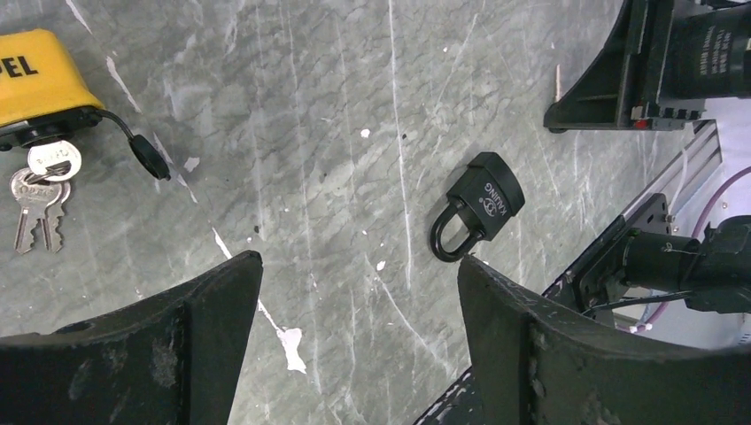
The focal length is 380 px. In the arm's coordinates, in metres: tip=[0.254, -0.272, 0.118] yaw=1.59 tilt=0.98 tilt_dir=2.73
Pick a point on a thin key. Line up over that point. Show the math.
Thin key: pixel (50, 221)
Spot straight below the gripper: (276, 237)
Error right in the image ≈ -0.111 m
Error up in the image ≈ 0.012 m
Image right, in the arm's axes = (cos(yaw), sin(yaw)) = (cos(1.59), sin(1.59)) = (-0.019, 1.000)
Image up, in the arm's axes = (-sin(yaw), cos(yaw)) = (-1.000, -0.019)
Move = error right * image right + error up * image up = -0.111 * (-0.019, 1.000) + 0.012 * (-1.000, -0.019) = (-0.010, -0.111) m
Target = tip + move = (0.254, -0.272) + (-0.010, -0.111) = (0.244, -0.383) m
Length of the move = sqrt((-0.010)^2 + (-0.111)^2) = 0.111 m
Lined up before moving (within 0.02 m)? 0.111 >= 0.02, so no
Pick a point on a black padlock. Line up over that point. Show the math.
Black padlock: pixel (486, 195)
Spot straight below the gripper: (276, 237)
Error right in the image ≈ 0.154 m
Error up in the image ≈ 0.029 m
Image right, in the arm's axes = (cos(yaw), sin(yaw)) = (cos(1.59), sin(1.59)) = (-0.019, 1.000)
Image up, in the arm's axes = (-sin(yaw), cos(yaw)) = (-1.000, -0.019)
Move = error right * image right + error up * image up = 0.154 * (-0.019, 1.000) + 0.029 * (-1.000, -0.019) = (-0.032, 0.153) m
Target = tip + move = (0.254, -0.272) + (-0.032, 0.153) = (0.222, -0.119) m
Length of the move = sqrt((-0.032)^2 + 0.153^2) = 0.156 m
Lined up before moving (within 0.02 m)? 0.156 >= 0.02, so no
